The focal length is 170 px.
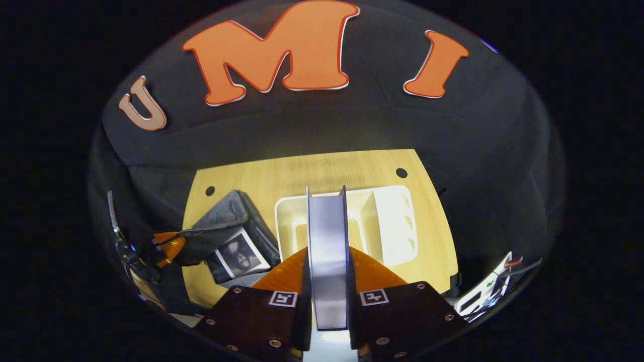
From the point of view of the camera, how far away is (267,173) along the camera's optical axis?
67.0cm

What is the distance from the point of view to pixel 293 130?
519mm

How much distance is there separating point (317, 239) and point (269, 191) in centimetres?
53.5

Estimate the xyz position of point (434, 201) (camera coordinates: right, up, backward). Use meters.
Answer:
(0.474, -0.080, -0.557)

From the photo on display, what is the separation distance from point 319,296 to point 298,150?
610 mm

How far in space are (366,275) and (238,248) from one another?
500 mm

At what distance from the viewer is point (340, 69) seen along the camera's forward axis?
0.278 m

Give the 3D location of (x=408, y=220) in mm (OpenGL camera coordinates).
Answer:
(221, -104, -363)

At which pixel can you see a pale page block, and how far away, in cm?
[328,261], 12.1 cm

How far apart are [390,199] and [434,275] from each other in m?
0.409

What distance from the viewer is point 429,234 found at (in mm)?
487

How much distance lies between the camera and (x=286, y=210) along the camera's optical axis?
16.74 inches

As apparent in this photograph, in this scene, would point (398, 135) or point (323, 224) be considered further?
point (398, 135)

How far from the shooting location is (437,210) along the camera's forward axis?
0.535 m

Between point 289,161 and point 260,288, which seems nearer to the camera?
point 260,288

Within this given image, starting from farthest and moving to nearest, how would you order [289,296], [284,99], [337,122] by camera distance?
[337,122] → [284,99] → [289,296]

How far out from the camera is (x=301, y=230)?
512 mm

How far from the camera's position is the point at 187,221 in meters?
0.570

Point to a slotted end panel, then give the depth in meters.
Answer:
[395, 223], 0.365 meters
